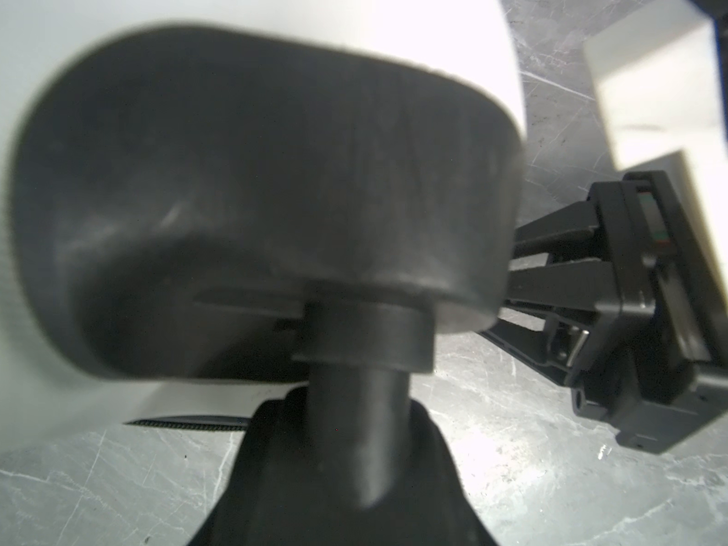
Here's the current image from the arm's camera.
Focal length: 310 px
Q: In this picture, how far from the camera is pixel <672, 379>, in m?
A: roughly 0.106m
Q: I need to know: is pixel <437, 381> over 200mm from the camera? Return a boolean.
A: true
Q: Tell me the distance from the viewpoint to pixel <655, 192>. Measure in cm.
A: roughly 14.1cm
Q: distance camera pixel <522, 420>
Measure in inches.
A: roughly 10.2in
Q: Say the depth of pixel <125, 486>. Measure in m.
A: roughly 0.215m
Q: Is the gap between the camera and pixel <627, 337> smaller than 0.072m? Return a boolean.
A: false
